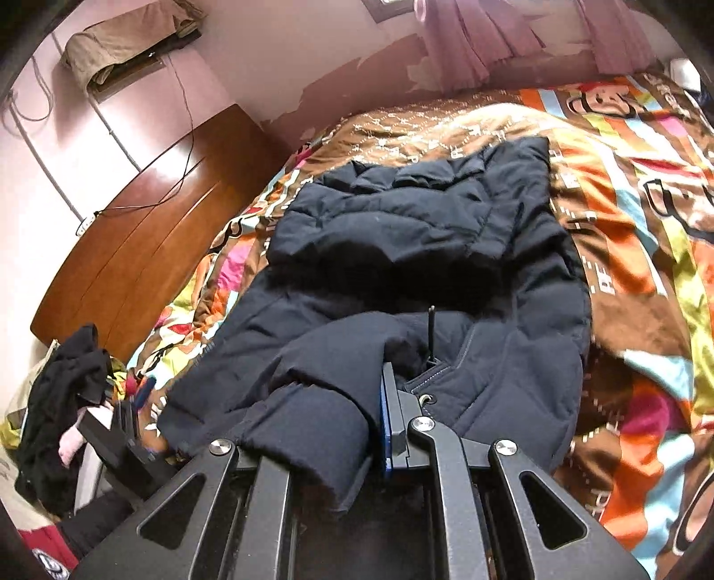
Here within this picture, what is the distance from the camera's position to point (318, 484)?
0.066 meters

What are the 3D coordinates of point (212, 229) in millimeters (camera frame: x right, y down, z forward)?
(-644, -315, 1037)

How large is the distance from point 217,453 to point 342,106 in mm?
1480

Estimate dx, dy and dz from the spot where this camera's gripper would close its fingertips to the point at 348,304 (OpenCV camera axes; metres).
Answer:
(-0.015, -0.034, 0.205)

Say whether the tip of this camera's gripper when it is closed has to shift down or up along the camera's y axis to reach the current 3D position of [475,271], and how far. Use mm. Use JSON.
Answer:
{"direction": "up", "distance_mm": 67}

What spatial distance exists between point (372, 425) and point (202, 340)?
68.0cm

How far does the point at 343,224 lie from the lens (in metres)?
0.349

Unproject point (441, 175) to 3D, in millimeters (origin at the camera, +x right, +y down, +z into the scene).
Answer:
(127, -199, 383)

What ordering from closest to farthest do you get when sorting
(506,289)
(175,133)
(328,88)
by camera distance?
(506,289)
(175,133)
(328,88)

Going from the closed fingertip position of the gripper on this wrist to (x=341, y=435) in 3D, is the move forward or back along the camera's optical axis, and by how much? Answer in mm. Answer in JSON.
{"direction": "back", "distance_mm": 46}

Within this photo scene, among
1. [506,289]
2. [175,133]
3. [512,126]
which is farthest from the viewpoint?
[175,133]

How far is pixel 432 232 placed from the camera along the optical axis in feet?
0.955

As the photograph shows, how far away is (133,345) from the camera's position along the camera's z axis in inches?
28.57

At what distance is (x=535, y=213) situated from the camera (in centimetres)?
23.5

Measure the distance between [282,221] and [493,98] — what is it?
2.913 feet

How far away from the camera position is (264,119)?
1.257m

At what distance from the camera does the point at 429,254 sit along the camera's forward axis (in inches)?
10.89

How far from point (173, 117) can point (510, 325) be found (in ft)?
4.979

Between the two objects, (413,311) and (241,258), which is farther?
(241,258)

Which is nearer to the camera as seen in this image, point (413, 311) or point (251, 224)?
point (413, 311)

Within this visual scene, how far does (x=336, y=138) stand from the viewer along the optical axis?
0.918 m

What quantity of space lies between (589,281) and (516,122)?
1.498ft

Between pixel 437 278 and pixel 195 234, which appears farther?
pixel 195 234

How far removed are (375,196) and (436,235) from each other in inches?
5.60

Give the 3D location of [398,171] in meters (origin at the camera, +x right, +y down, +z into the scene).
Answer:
(0.068, -0.232, 0.447)

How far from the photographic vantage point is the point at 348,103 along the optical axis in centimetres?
110.2

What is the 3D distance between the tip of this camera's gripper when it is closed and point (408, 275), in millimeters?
185
